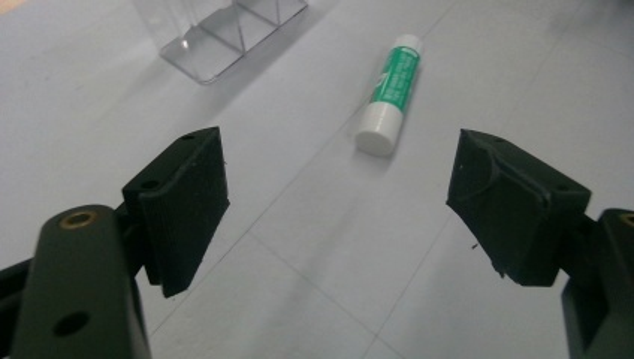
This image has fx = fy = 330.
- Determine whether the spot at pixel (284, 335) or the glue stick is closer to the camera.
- The nearer one is the spot at pixel (284, 335).
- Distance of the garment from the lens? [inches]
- I don't see the garment anywhere in the frame.
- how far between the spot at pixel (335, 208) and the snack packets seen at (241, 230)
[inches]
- I don't see the snack packets anywhere in the frame.
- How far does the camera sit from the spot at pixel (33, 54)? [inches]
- The spot at pixel (33, 54) sits about 10.2 in away.
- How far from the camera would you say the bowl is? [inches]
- I can't spot any bowl.
